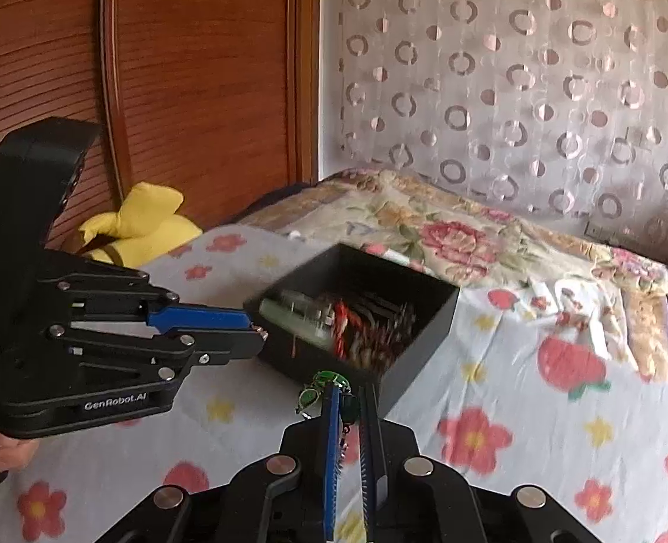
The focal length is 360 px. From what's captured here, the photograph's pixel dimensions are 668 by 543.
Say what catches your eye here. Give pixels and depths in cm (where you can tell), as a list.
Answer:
- wooden wardrobe [86, 56]: 59.4 cm
- green-bead chain bracelet [323, 383]

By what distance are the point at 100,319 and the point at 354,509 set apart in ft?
0.600

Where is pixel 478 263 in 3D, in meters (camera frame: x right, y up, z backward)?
(0.399, 0.028, -0.951)

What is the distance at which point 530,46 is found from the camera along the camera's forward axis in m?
1.386

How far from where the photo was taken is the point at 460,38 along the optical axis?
1.566 meters

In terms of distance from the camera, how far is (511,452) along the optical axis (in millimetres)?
211

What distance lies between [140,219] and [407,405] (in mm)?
647

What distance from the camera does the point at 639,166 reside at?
1313 mm

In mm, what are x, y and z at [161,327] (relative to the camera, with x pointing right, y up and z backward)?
(-91, -27, -173)

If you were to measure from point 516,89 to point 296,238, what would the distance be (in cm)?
149.7

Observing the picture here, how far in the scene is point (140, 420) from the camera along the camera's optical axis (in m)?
0.236

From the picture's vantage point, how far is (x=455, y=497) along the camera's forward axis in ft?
0.201

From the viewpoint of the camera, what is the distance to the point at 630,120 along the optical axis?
1251 mm

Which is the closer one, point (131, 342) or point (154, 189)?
point (131, 342)

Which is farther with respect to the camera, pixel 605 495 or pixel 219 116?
pixel 219 116

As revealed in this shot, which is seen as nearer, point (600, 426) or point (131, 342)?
point (131, 342)

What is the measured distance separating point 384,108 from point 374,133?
0.172 metres

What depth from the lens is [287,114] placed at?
1258 millimetres
